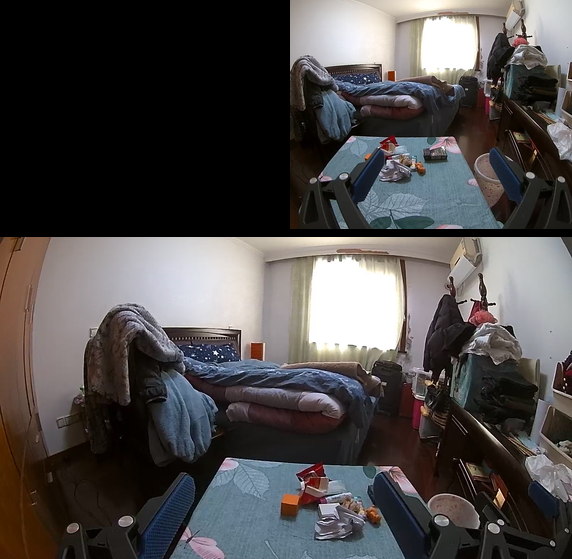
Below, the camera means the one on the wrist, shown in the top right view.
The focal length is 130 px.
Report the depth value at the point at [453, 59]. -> approx. 120.9 inches
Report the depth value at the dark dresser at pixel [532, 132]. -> approx. 20.9 inches
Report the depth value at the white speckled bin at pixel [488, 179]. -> approx. 17.8 inches
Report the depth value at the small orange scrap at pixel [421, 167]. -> approx. 16.2 inches
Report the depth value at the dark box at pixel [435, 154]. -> approx. 19.0 inches
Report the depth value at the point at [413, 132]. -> approx. 34.2 inches
